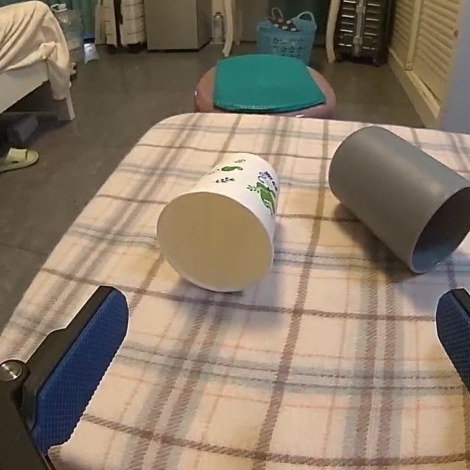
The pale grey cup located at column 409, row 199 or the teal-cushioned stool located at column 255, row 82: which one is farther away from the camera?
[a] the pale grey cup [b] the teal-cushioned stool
[b] the teal-cushioned stool
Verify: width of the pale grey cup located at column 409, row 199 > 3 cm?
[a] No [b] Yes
[b] Yes
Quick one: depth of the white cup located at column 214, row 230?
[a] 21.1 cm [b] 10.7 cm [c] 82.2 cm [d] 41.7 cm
[a] 21.1 cm
